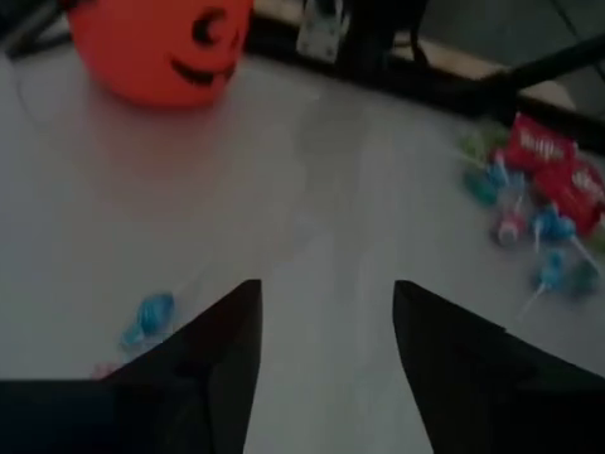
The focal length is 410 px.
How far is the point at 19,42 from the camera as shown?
39.4cm

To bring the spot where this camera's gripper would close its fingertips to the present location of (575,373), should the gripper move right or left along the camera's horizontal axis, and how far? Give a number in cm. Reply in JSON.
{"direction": "right", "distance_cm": 3.3}

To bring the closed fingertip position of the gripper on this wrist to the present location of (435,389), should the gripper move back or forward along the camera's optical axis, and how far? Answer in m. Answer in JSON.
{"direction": "back", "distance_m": 0.027}

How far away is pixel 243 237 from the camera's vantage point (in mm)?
323

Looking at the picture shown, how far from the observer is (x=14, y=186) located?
30.0 cm

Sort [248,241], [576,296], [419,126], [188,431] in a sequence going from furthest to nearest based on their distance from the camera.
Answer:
[419,126], [576,296], [248,241], [188,431]

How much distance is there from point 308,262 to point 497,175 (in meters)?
0.244

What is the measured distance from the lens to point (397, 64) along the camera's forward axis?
52.0cm

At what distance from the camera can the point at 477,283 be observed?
0.353m

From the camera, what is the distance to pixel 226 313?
82 millimetres

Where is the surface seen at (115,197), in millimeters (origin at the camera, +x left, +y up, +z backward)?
(146, 23, -316)

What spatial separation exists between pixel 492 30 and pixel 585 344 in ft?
10.643

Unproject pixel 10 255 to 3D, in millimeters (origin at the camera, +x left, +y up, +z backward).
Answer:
(195, -19, -267)

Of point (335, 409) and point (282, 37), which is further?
point (282, 37)

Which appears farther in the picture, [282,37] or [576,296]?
[282,37]

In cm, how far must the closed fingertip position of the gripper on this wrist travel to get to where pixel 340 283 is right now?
21.2

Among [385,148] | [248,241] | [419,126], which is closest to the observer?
[248,241]

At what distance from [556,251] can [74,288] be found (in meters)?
0.399

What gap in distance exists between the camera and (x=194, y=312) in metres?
0.275

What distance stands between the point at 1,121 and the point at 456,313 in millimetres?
391

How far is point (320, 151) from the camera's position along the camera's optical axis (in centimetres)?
41.0

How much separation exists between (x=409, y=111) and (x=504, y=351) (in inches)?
18.47

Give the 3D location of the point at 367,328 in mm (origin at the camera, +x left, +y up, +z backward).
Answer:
(-48, -74, -300)

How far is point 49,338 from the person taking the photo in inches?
9.50

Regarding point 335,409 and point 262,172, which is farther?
point 262,172

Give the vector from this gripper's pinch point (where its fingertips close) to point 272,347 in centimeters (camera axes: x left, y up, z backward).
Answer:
(2.8, -6.1, -16.4)

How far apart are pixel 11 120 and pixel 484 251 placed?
0.430 meters
